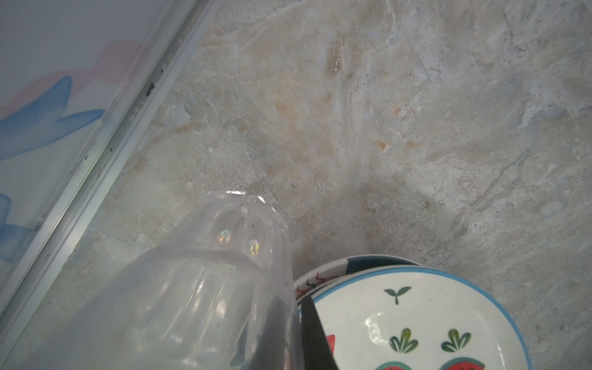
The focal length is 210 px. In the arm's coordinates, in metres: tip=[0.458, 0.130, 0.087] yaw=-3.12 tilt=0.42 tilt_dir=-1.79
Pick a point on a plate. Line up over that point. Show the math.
Plate: at (404, 318)
Going straight down, the gripper lands at: (279, 251)
Gap right in the picture ≈ 0.085 m
Gap up in the picture ≈ -0.036 m
Picture right, in the arm's axes = (cos(yaw), sin(yaw)) = (cos(-3.12), sin(-3.12)) = (-1.000, -0.022)
Picture up, in the arm's axes = (-sin(yaw), cos(yaw)) = (0.022, -1.000)
Move = gap right × picture right + gap up × picture up = 0.085 × (-1.000, -0.022) + (-0.036) × (0.022, -1.000) = (-0.086, 0.034) m
New position = tip + move = (0.458, 0.130) + (-0.086, 0.034) = (0.372, 0.164) m
Length of the move = √((-0.086)² + 0.034²) = 0.092 m
Already lined up (within 0.02 m)? 0.092 ≥ 0.02, so no
